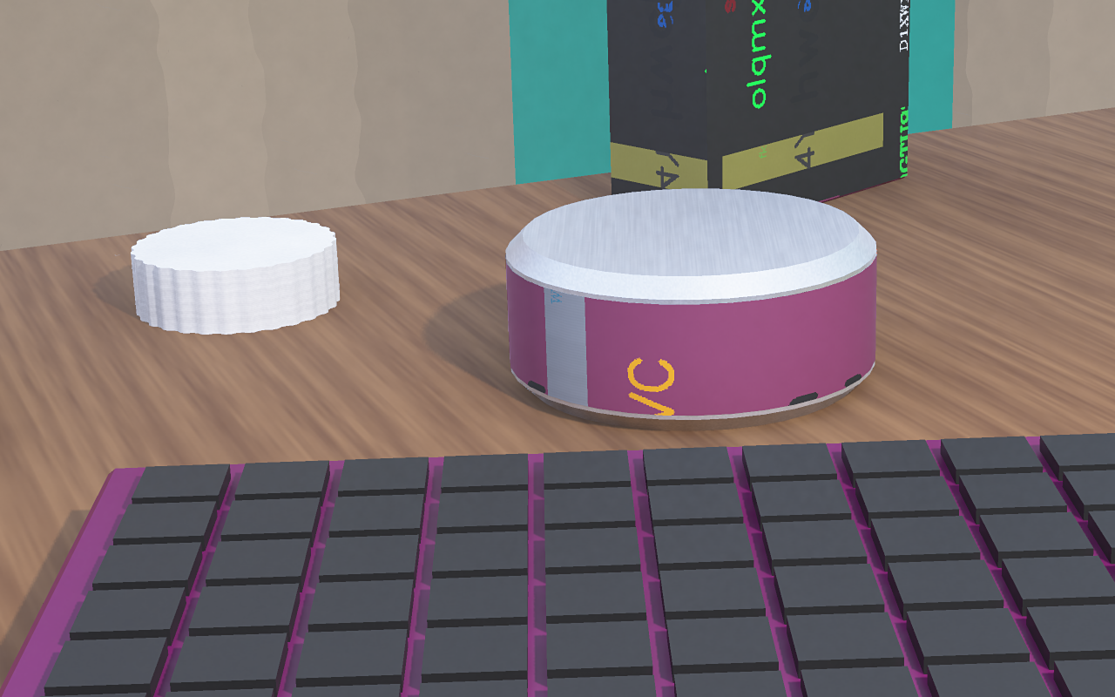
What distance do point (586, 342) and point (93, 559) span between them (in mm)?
131

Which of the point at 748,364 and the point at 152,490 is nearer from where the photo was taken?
the point at 152,490

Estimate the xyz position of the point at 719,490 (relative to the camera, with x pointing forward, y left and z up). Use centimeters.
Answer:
(39.6, -2.9, -2.6)

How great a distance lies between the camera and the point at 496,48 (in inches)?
152.77

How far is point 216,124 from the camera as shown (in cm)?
379.5

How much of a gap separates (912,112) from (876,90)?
1.260 m

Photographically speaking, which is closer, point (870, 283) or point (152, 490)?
point (152, 490)

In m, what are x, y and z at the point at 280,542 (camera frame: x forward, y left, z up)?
(0.379, 0.048, -0.034)

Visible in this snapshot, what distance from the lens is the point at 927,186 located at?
2.210 ft

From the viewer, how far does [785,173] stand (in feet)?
2.104

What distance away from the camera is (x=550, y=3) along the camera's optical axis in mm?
2015

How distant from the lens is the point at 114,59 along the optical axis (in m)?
3.719

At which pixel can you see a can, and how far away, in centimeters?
(692, 307), 46.1 centimeters

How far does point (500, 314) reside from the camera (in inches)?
22.04

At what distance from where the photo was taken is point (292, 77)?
12.482 feet

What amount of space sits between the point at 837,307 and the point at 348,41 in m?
3.404

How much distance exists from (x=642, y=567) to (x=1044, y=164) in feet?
1.202

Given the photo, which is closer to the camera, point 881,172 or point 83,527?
point 83,527
